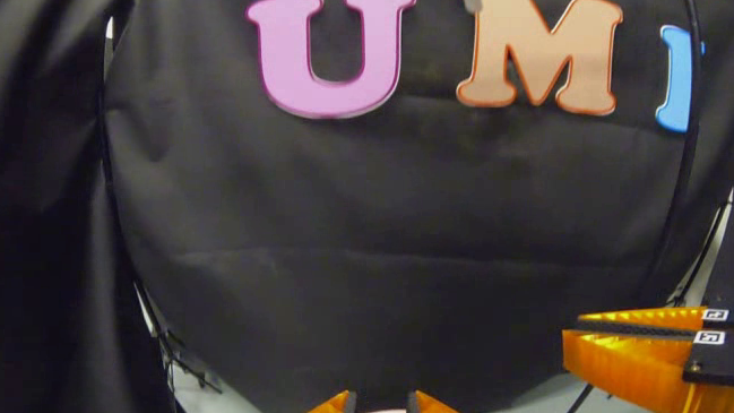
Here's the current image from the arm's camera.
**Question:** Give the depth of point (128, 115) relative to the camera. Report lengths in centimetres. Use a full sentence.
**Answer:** The distance from the camera to point (128, 115) comes out to 40 centimetres.

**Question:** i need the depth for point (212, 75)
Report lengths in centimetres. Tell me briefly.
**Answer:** The picture puts point (212, 75) at a depth of 38 centimetres.

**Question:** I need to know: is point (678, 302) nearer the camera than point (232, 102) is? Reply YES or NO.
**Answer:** NO.

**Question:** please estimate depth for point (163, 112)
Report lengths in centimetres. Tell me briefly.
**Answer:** The camera sees point (163, 112) at a depth of 38 centimetres.

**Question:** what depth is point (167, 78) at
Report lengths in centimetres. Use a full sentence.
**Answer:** The estimated depth of point (167, 78) from the camera is 38 centimetres.

